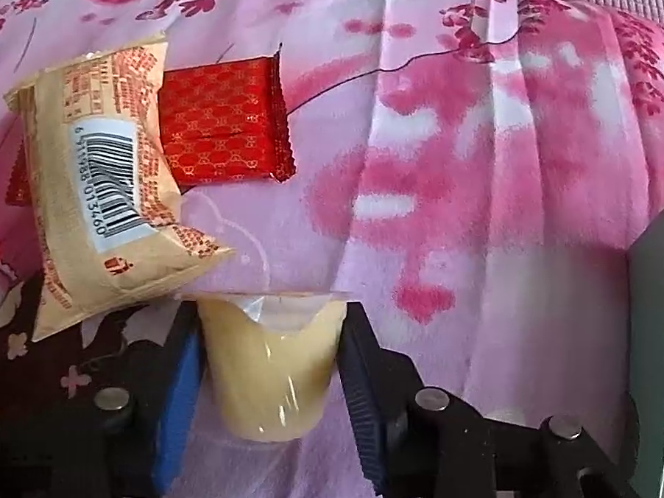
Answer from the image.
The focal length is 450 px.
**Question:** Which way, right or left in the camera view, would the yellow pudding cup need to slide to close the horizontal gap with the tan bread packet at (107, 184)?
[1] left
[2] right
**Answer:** [1] left

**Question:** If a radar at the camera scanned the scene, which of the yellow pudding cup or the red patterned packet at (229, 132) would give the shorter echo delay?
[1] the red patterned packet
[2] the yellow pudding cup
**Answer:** [2] the yellow pudding cup

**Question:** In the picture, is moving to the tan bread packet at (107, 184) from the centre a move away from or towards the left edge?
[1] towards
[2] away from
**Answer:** [1] towards

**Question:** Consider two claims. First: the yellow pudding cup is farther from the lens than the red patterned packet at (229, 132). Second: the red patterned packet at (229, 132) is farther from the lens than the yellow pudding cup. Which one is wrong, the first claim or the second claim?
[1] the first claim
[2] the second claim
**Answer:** [1] the first claim

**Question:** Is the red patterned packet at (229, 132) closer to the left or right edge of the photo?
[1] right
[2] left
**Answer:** [2] left

